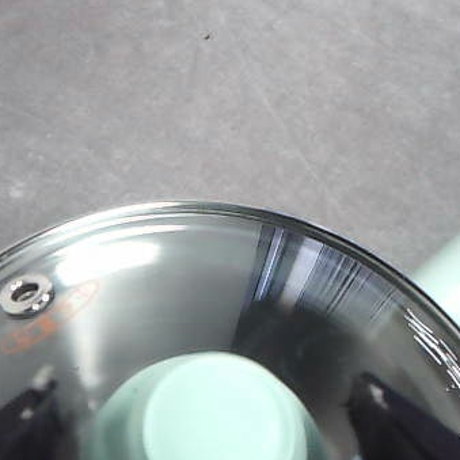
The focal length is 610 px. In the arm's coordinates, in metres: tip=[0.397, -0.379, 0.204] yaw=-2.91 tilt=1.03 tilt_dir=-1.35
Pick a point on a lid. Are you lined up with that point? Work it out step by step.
Lid: at (110, 293)
Spot straight below the gripper: (211, 395)
Offset right in the picture ≈ -0.027 m
Offset up in the picture ≈ 0.041 m
Picture right, in the arm's axes = (cos(yaw), sin(yaw)) = (cos(-2.91), sin(-2.91)) = (-0.973, -0.230)
Picture up, in the arm's axes = (-sin(yaw), cos(yaw)) = (0.230, -0.973)
Move = offset right · picture right + offset up · picture up = -0.027 · (-0.973, -0.230) + 0.041 · (0.230, -0.973) = (0.036, -0.034) m
New position = tip + move = (0.397, -0.379) + (0.036, -0.034) = (0.433, -0.413) m
Distance to move = √(0.036² + (-0.034)²) = 0.050 m
Lined up (within 0.02 m)? 0.050 ≥ 0.02, so no
